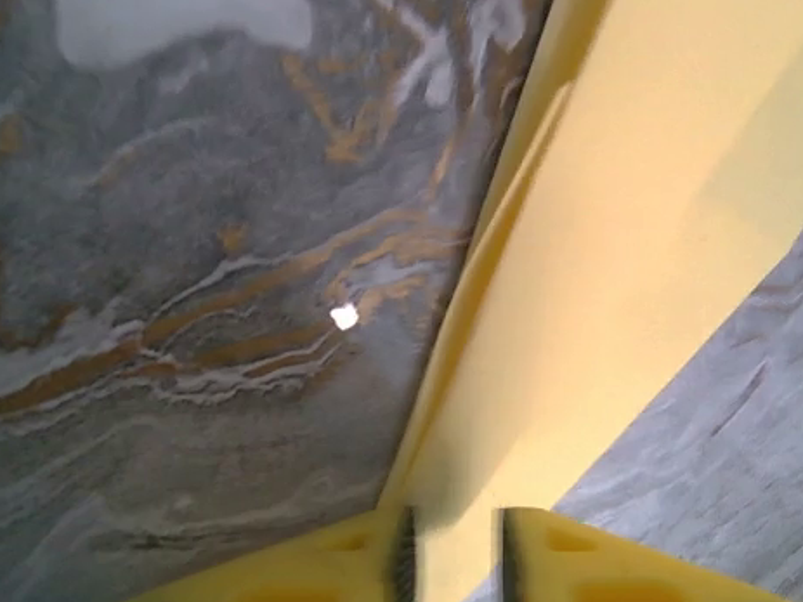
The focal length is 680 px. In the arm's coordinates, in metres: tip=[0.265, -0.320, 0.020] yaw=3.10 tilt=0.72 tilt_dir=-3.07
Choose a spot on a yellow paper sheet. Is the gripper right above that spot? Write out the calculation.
Yellow paper sheet: pixel (659, 167)
Spot straight below the gripper: (428, 521)
Error right in the image ≈ 0.046 m
Error up in the image ≈ 0.045 m
Image right, in the arm's axes = (cos(yaw), sin(yaw)) = (cos(3.10), sin(3.10)) = (-0.999, 0.042)
Image up, in the arm's axes = (-sin(yaw), cos(yaw)) = (-0.042, -0.999)
Move = error right · image right + error up · image up = 0.046 · (-0.999, 0.042) + 0.045 · (-0.042, -0.999) = (-0.048, -0.043) m
Target = tip + move = (0.265, -0.320) + (-0.048, -0.043) = (0.217, -0.363) m
Length of the move = √((-0.048)² + (-0.043)²) = 0.064 m
Lined up (within 0.02 m)? 0.064 ≥ 0.02, so no
